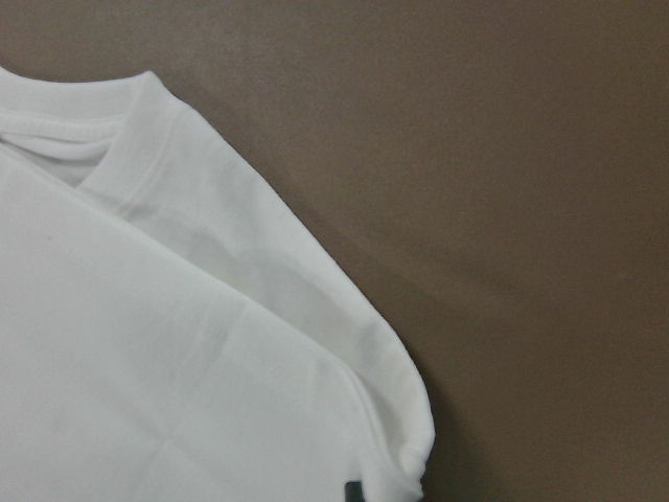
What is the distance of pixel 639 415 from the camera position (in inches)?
6.29

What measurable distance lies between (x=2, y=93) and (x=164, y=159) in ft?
0.30

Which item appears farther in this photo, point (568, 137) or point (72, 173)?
point (72, 173)

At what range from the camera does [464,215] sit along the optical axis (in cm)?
17.9

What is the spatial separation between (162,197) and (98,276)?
44 mm

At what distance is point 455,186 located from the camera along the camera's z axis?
18.1 cm

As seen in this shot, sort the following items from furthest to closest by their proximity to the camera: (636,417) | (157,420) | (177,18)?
(177,18) > (157,420) > (636,417)

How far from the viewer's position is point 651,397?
0.523ft

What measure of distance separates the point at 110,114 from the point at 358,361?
152mm

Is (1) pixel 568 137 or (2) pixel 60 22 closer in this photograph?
(1) pixel 568 137

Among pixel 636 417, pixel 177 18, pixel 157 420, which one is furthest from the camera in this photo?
pixel 177 18

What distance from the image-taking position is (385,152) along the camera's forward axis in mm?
188

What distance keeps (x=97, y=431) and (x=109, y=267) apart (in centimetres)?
6.8

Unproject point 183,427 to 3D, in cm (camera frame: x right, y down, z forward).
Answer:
(-6.0, 7.0, 19.0)

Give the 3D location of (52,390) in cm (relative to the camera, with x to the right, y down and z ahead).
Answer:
(-12.1, 6.0, 20.6)

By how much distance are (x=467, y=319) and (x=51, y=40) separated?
22.7 centimetres

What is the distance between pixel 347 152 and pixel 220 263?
0.223ft

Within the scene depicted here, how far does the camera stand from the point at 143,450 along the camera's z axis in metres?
0.19

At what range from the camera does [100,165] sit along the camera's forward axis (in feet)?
0.69

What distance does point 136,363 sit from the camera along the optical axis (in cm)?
19.8

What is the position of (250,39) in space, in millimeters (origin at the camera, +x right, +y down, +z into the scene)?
(-36, -90, 206)

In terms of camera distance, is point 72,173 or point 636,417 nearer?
point 636,417

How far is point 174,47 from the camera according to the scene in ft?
0.70
